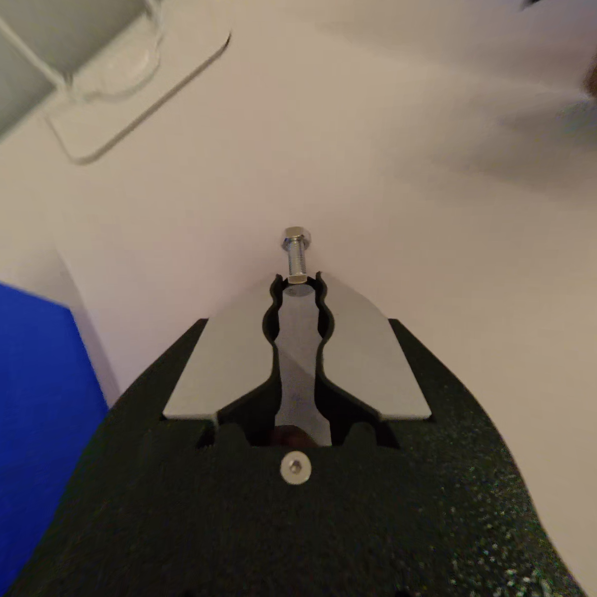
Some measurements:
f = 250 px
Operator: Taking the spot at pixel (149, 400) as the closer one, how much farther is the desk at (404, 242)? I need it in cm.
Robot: Relative to the spot at pixel (149, 400), the desk at (404, 242) is further back by 9 centimeters.
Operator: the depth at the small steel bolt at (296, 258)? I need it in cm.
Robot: The depth at the small steel bolt at (296, 258) is 14 centimeters.
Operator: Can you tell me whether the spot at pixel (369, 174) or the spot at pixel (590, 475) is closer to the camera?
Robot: For the spot at pixel (369, 174) versus the spot at pixel (590, 475), closer to the camera is the spot at pixel (590, 475).
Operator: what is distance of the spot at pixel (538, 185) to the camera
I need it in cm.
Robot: Along the camera's viewing axis, the spot at pixel (538, 185) is 15 centimeters out.
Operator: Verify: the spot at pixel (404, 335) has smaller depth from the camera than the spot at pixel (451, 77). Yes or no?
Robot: yes
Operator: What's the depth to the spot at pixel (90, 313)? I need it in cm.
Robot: In this image, the depth of the spot at pixel (90, 313) is roughly 20 centimeters.
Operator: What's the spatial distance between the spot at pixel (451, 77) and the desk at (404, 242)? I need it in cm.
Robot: Straight-line distance, the spot at pixel (451, 77) to the desk at (404, 242): 14 centimeters.
